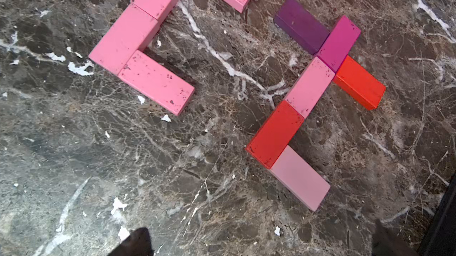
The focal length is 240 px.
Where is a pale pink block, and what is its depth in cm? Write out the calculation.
Location: (290, 169)
Opposite edges: (278, 157), (322, 199)
Size in the image = sqrt((322 - 278)**2 + (199 - 157)**2) = 61 px
Actual size ~ 5.9 cm
Distance = focal length * actual size / size in the image = 240 * 5.9 / 61 = 23.2 cm
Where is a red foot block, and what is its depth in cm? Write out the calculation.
Location: (268, 143)
Opposite edges: (257, 159), (294, 109)
Size in the image = sqrt((294 - 257)**2 + (159 - 109)**2) = 62 px
Actual size ~ 6.0 cm
Distance = focal length * actual size / size in the image = 240 * 6.0 / 62 = 23.2 cm
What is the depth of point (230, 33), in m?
0.258
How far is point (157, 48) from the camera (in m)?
0.237
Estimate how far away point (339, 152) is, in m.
0.269
